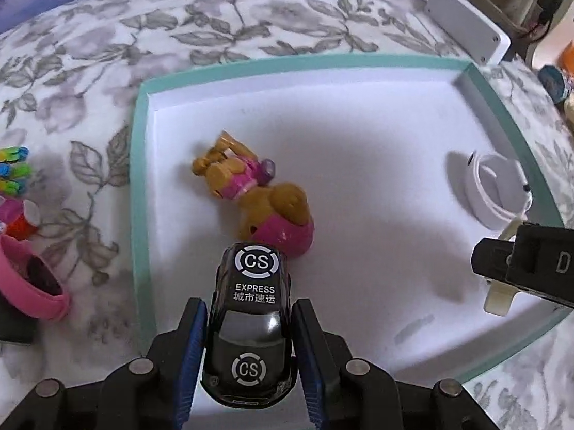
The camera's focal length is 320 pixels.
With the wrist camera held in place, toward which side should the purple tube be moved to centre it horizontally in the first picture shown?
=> Right
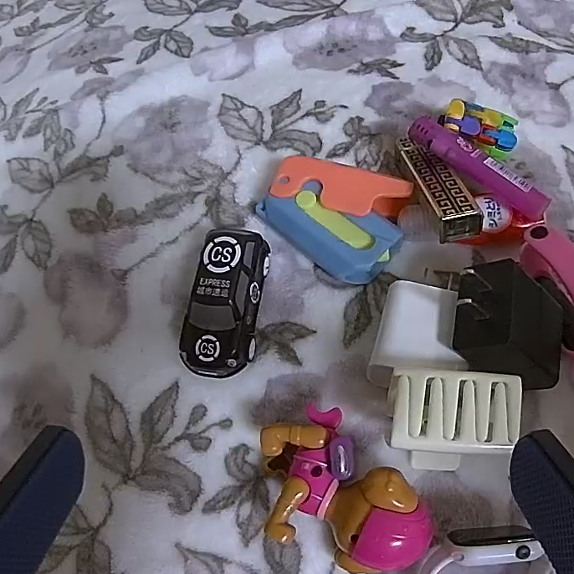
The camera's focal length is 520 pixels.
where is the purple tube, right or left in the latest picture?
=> Right
